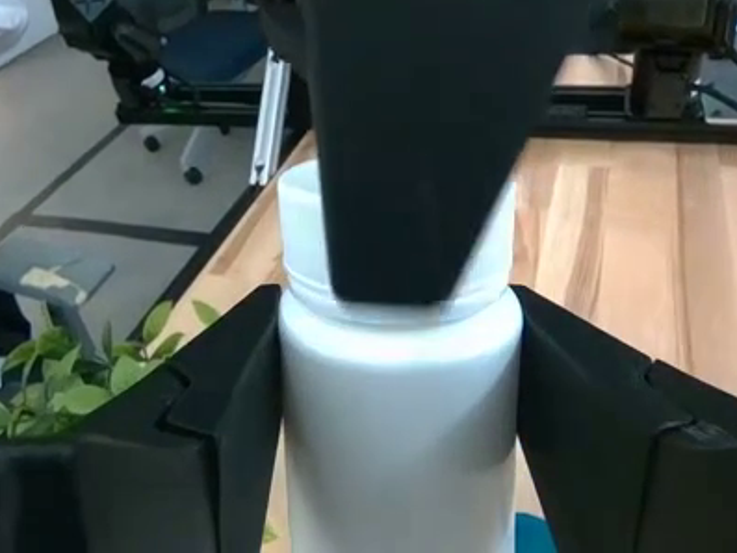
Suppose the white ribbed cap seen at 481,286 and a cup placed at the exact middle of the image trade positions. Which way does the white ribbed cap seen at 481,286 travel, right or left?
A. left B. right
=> A.
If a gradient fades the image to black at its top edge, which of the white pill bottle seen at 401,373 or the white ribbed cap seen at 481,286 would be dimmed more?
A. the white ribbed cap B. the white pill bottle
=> A.
